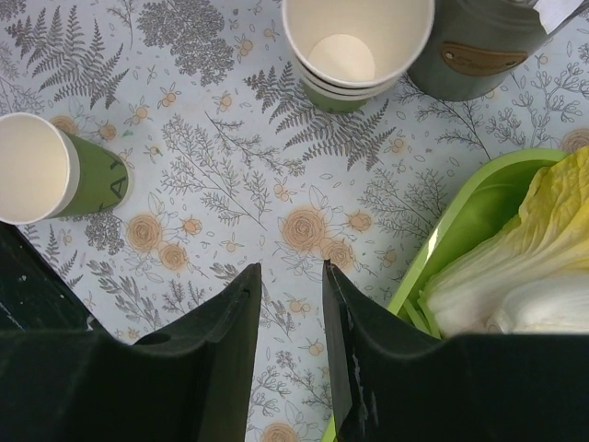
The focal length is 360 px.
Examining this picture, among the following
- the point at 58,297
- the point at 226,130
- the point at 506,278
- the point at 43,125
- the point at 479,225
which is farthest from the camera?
the point at 58,297

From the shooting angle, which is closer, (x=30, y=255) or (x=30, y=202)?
(x=30, y=202)

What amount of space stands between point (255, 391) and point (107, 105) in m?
0.344

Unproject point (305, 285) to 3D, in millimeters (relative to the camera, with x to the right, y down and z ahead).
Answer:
(10, 61, 364)

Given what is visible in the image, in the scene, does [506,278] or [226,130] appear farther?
[226,130]

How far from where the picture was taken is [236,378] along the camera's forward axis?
89 millimetres

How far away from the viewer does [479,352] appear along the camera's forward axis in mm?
33

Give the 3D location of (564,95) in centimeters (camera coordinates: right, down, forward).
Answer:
(24.7, -11.8, 32.7)

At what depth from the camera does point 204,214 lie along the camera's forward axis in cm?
37.7

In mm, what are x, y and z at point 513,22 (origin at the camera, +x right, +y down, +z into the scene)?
(125, -116, 204)

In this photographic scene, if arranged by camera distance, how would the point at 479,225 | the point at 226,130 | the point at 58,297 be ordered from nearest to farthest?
the point at 479,225, the point at 226,130, the point at 58,297

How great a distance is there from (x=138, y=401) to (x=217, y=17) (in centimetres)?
40.8

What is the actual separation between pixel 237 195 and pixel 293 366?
184 millimetres

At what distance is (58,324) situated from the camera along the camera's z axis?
407 mm

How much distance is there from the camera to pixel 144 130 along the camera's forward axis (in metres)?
0.384

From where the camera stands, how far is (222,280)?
0.376m

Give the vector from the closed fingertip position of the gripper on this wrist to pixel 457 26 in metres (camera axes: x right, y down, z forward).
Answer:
(0.106, -0.147, 0.081)

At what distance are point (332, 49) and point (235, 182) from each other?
156mm

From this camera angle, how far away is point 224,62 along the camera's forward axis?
37.0 centimetres

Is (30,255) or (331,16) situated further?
(30,255)

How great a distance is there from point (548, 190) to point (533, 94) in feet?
0.409

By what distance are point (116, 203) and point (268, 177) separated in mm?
158

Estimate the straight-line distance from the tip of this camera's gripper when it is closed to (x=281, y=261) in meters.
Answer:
0.218

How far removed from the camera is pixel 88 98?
392 mm

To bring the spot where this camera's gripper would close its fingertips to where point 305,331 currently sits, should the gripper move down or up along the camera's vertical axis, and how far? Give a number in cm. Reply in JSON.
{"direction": "down", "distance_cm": 8.8}

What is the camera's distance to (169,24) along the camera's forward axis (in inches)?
14.85

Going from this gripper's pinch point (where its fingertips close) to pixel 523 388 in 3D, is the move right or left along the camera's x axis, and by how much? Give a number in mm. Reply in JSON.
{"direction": "right", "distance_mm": 21}
